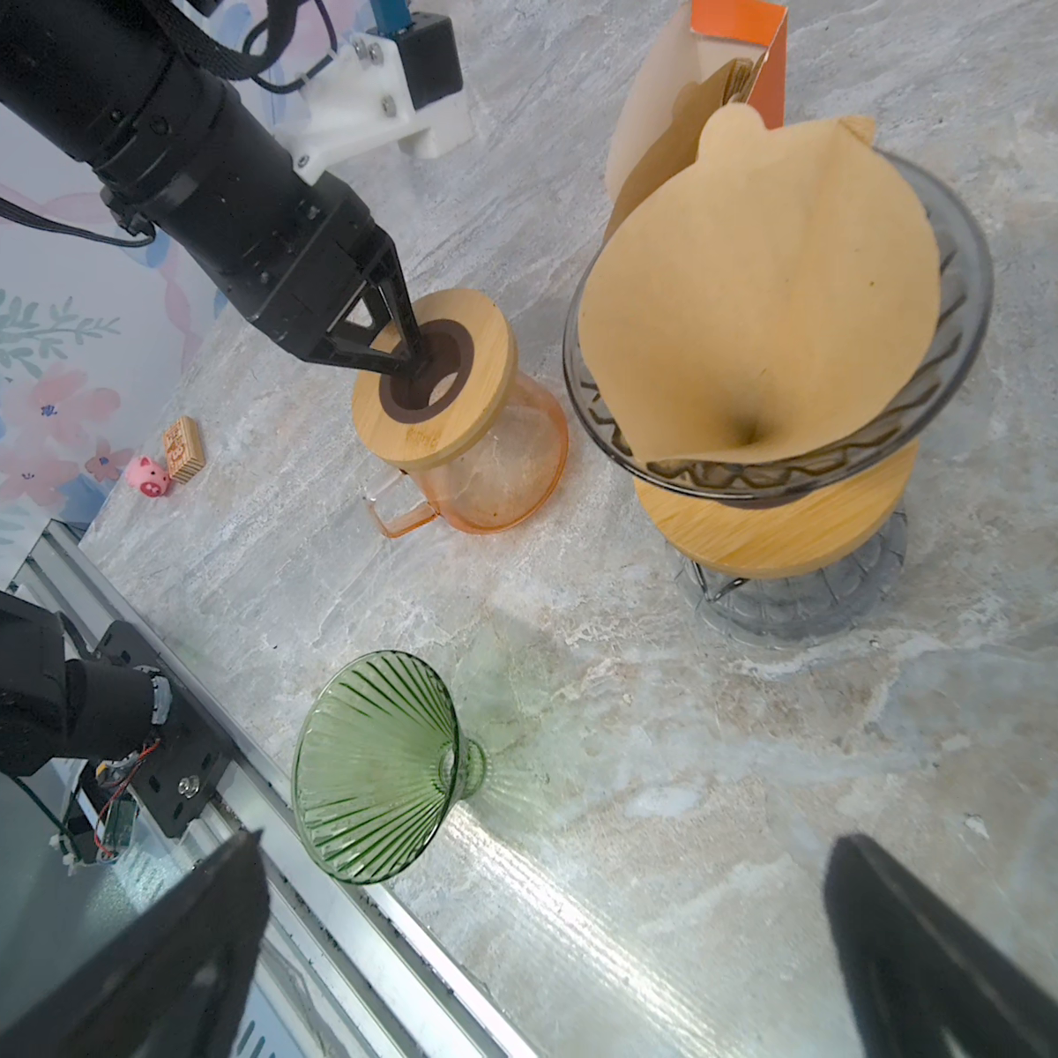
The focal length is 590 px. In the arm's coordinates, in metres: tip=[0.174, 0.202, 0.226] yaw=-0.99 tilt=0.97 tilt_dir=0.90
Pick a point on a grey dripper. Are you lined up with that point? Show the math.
Grey dripper: at (961, 319)
Where the gripper would land if lowered straight down: (738, 836)
Error right in the picture ~ 0.090 m
Error up in the picture ~ 0.107 m
Picture right, in the arm's axes = (cos(yaw), sin(yaw)) = (cos(-0.99), sin(-0.99)) = (0.549, -0.836)
Picture up, in the arm's axes = (-sin(yaw), cos(yaw)) = (0.836, 0.549)
Move = error right * picture right + error up * picture up = 0.090 * (0.549, -0.836) + 0.107 * (0.836, 0.549) = (0.139, -0.016) m
New position = tip + move = (0.174, 0.202) + (0.139, -0.016) = (0.313, 0.186) m
Distance to move = sqrt(0.139**2 + (-0.016)**2) = 0.140 m
Lined up (within 0.02 m)? 0.140 >= 0.02, so no
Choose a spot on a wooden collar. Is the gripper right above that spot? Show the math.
Wooden collar: at (771, 531)
Where the gripper would land if lowered straight down: (738, 836)
Error right in the picture ~ 0.040 m
Error up in the picture ~ 0.091 m
Picture right, in the arm's axes = (cos(yaw), sin(yaw)) = (cos(-0.99), sin(-0.99)) = (0.549, -0.836)
Picture up, in the arm's axes = (-sin(yaw), cos(yaw)) = (0.836, 0.549)
Move = error right * picture right + error up * picture up = 0.040 * (0.549, -0.836) + 0.091 * (0.836, 0.549) = (0.098, 0.017) m
New position = tip + move = (0.174, 0.202) + (0.098, 0.017) = (0.272, 0.219) m
Distance to move = sqrt(0.098**2 + 0.017**2) = 0.099 m
Lined up (within 0.02 m)? 0.099 >= 0.02, so no
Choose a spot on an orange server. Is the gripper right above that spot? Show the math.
Orange server: at (498, 460)
Where the gripper would land if lowered straight down: (738, 836)
Error right in the picture ~ -0.096 m
Error up in the picture ~ 0.177 m
Picture right, in the arm's axes = (cos(yaw), sin(yaw)) = (cos(-0.99), sin(-0.99)) = (0.549, -0.836)
Picture up, in the arm's axes = (-sin(yaw), cos(yaw)) = (0.836, 0.549)
Move = error right * picture right + error up * picture up = -0.096 * (0.549, -0.836) + 0.177 * (0.836, 0.549) = (0.095, 0.177) m
New position = tip + move = (0.174, 0.202) + (0.095, 0.177) = (0.269, 0.379) m
Distance to move = sqrt(0.095**2 + 0.177**2) = 0.201 m
Lined up (within 0.02 m)? 0.201 >= 0.02, so no
